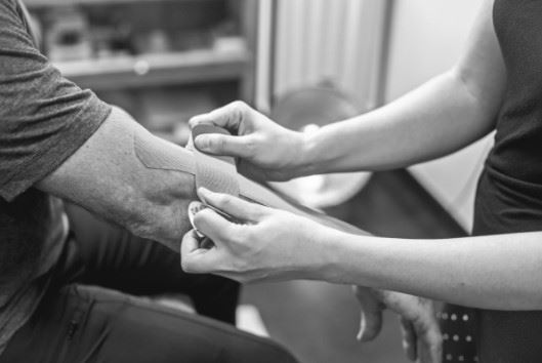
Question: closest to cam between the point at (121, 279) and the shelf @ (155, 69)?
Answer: the point at (121, 279)

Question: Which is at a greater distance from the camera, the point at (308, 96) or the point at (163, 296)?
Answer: the point at (308, 96)

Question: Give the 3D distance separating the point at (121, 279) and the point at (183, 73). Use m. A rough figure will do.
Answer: about 1.3m

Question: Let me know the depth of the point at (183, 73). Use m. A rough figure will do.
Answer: about 3.0m

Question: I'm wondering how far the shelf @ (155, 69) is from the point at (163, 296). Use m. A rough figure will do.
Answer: about 1.2m

